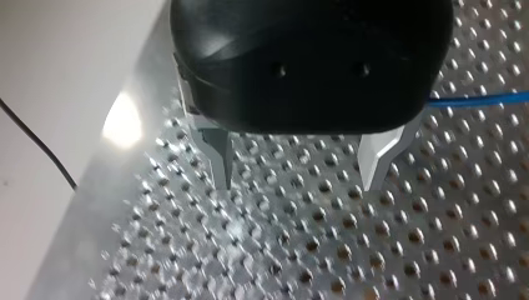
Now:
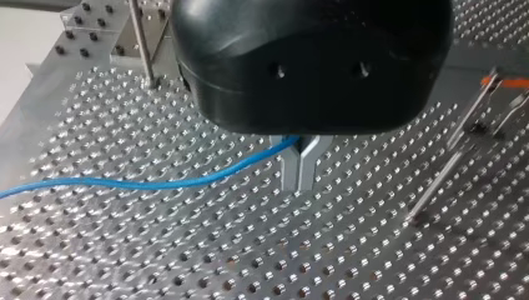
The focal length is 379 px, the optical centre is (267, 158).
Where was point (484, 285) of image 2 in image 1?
out of view
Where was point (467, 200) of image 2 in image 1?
out of view
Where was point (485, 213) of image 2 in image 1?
out of view
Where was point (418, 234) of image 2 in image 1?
out of view
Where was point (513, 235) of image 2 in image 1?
out of view
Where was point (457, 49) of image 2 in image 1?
out of view
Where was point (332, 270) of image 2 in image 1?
out of view
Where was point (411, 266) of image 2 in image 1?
out of view
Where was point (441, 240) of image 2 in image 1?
out of view
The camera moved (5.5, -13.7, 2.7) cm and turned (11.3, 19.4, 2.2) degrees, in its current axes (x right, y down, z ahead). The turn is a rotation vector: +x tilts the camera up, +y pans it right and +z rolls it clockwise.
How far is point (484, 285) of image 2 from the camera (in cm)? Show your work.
In image 1: out of view, so can't triangulate
Depth by eye ≈ 32.0 cm
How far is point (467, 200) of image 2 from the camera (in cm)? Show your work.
In image 1: out of view, so can't triangulate
Depth by eye ≈ 36.8 cm
